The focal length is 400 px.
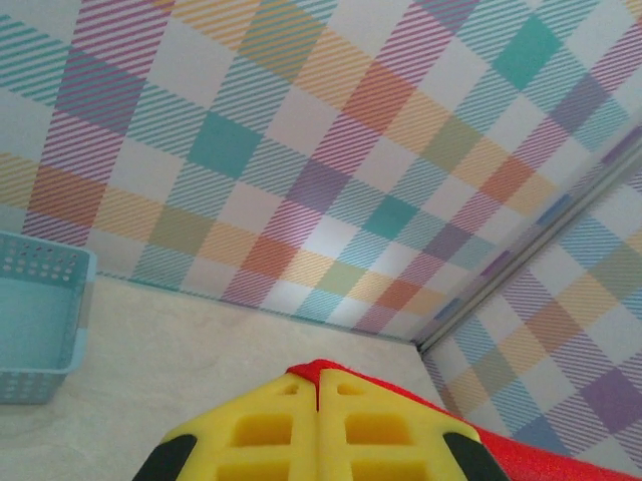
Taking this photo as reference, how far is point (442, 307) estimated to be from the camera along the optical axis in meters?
1.024

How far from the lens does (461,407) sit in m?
0.971

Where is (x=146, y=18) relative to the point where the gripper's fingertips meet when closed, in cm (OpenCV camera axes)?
(-20.3, -30.4, 37.6)

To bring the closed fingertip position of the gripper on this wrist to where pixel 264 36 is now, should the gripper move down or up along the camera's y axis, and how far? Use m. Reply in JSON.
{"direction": "up", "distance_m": 0.304}

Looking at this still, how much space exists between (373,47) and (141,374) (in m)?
0.579

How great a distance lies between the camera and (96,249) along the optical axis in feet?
2.163

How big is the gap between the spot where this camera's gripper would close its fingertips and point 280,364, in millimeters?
681

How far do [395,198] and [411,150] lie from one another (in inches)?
3.95

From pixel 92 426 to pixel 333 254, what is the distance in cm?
49.0

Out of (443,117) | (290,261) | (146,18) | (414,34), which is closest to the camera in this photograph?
(146,18)

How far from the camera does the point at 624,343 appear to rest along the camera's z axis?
0.738m

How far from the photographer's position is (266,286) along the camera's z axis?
812 mm

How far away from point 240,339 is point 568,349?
0.673 m

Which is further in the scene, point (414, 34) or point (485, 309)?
point (485, 309)

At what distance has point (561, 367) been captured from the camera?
0.814m

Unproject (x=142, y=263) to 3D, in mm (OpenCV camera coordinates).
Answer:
(-308, 38, 701)

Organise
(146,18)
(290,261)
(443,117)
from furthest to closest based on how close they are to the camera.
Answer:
(290,261), (443,117), (146,18)

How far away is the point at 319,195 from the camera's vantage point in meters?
0.700

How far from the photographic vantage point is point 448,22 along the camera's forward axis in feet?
1.822

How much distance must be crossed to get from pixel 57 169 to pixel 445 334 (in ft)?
3.094

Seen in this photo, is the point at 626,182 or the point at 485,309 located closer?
the point at 626,182

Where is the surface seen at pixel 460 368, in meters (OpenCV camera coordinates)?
(0.374, 0.325, 1.005)

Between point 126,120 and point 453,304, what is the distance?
2.812 feet

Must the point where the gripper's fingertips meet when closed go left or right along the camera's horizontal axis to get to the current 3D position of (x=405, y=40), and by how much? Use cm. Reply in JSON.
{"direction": "right", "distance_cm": 12.8}

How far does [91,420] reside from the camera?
495 mm

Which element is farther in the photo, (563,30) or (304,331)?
(304,331)

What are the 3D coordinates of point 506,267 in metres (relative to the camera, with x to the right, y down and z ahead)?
(0.463, 0.061, 0.952)
